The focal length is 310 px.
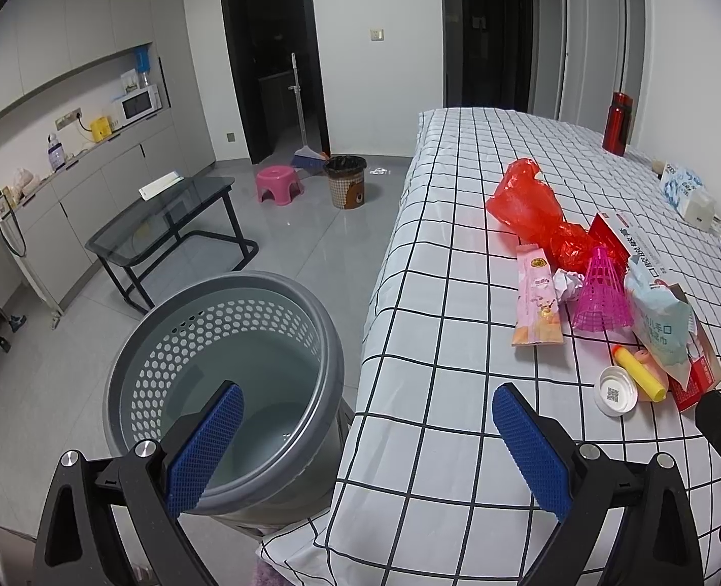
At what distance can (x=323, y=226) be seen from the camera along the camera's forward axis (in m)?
1.75

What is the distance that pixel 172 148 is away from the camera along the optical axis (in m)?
2.17

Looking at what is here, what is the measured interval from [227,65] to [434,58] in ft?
5.70

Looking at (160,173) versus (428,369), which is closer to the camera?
(428,369)

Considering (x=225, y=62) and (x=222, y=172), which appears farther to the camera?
(x=222, y=172)

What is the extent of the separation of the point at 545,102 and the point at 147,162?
3762mm

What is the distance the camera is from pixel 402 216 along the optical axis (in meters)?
0.39

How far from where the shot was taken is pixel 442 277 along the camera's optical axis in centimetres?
28.0

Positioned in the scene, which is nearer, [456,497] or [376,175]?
[456,497]

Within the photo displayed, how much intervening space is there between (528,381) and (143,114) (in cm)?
288.2

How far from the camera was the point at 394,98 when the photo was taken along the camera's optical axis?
1966 millimetres

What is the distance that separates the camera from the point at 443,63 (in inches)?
65.71

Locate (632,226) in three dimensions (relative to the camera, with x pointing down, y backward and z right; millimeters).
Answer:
(-71, -226, 282)

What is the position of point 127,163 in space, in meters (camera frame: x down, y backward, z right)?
(-1.014, -1.762, -1.826)

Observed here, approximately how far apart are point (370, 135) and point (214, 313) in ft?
7.52

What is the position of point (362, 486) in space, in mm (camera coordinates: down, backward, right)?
(114, -159, 0)

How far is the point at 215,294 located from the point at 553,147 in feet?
2.42

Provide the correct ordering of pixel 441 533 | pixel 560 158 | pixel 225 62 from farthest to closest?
pixel 225 62 → pixel 560 158 → pixel 441 533

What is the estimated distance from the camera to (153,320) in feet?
1.04

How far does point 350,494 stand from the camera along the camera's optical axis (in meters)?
0.15

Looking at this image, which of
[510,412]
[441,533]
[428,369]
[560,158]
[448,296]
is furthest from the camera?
[560,158]

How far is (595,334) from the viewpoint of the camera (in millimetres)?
215

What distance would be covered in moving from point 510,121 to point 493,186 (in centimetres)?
51.8
